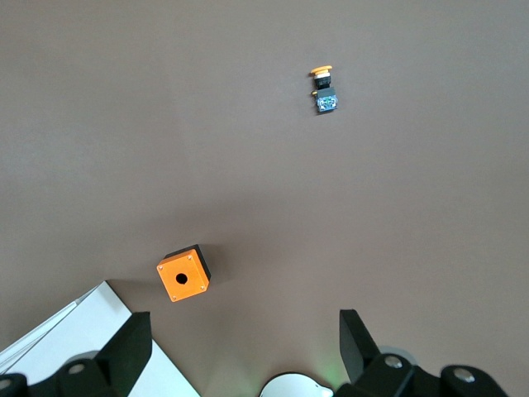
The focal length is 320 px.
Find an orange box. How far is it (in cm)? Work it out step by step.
Position in the image: (184, 273)
Opposite edges: (162, 281), (206, 265)
Span in pixels = √((206 − 162)² + (281 − 265)²) = 47 px
Actual span ≈ 8.5 cm
Depth = focal length × actual span ÷ span in pixels = 320 × 8.5 ÷ 47 = 57.9 cm
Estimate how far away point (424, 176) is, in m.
0.628
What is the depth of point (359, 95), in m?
0.599
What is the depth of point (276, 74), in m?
0.590
